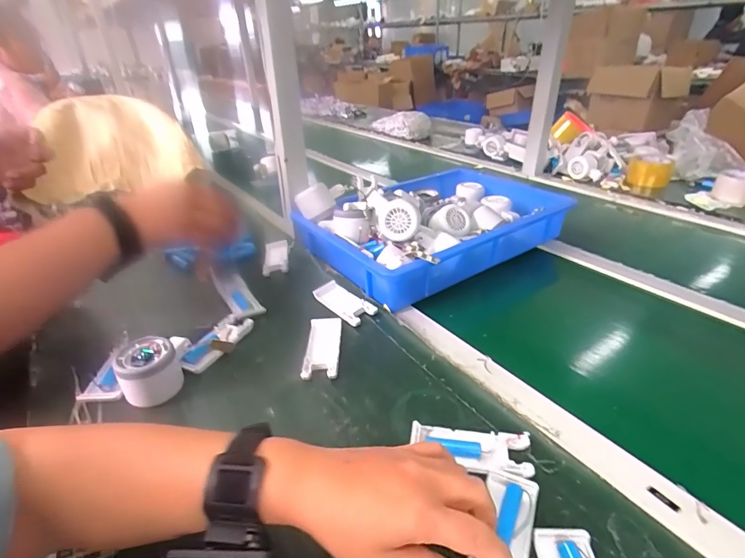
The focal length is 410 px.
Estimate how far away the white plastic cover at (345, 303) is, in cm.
57.6
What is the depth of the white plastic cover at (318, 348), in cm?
50.0
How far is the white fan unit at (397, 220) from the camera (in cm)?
59.5
